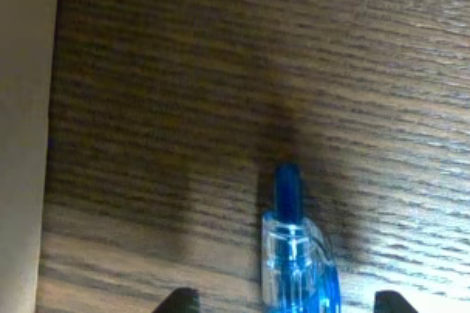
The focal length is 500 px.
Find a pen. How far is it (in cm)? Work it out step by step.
Pixel: (300, 282)
Edges: (263, 285), (339, 285)
Span in pixels = 339 - 263 = 76 px
Physical span ≈ 1.6 cm
Distance = focal length · physical span / span in pixels = 500 · 1.6 / 76 = 10.5 cm
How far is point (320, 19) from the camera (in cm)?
9.8
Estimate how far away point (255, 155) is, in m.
0.10
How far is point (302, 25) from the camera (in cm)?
9.8
